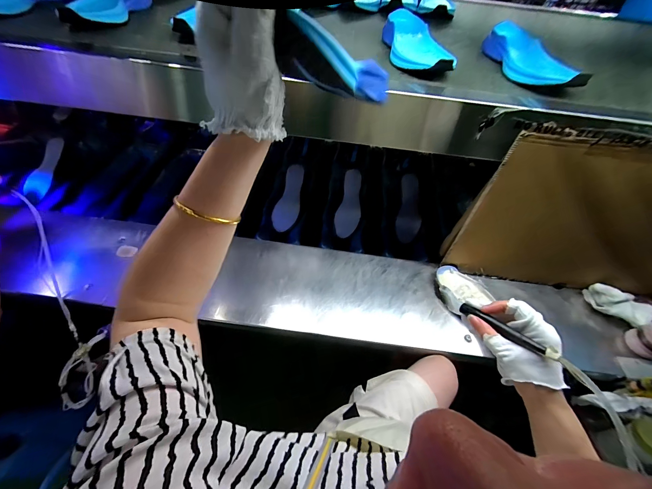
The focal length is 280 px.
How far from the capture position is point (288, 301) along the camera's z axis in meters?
0.67

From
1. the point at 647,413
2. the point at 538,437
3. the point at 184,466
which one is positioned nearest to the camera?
the point at 184,466

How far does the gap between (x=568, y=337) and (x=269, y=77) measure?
91.1 centimetres

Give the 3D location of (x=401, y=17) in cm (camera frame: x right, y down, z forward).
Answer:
(15.9, -47.7, 57.9)

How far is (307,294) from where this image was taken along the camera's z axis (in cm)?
67.7

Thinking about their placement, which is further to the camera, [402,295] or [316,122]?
[316,122]

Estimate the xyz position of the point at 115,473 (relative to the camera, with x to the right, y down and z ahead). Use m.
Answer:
(-0.110, 0.120, 0.144)

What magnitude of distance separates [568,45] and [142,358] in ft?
4.34

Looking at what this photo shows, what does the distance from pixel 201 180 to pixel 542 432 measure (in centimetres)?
44.9

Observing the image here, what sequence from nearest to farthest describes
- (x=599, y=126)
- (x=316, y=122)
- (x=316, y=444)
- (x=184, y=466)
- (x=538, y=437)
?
(x=184, y=466)
(x=316, y=444)
(x=538, y=437)
(x=599, y=126)
(x=316, y=122)

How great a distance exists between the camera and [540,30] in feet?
3.07

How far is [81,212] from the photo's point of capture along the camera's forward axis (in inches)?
33.92

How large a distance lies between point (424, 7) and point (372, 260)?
706mm

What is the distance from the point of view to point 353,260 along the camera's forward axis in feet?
2.43

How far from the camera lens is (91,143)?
1078 millimetres

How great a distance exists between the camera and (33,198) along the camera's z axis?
83.5 cm

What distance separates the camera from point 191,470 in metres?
0.15

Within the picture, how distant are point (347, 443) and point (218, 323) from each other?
431mm

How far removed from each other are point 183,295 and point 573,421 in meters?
0.44

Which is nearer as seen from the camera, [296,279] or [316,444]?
[316,444]

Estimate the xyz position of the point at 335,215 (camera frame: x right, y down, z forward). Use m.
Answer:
(0.029, -0.091, 0.873)

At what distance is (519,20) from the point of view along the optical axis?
38.95 inches

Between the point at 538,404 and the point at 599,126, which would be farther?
the point at 599,126
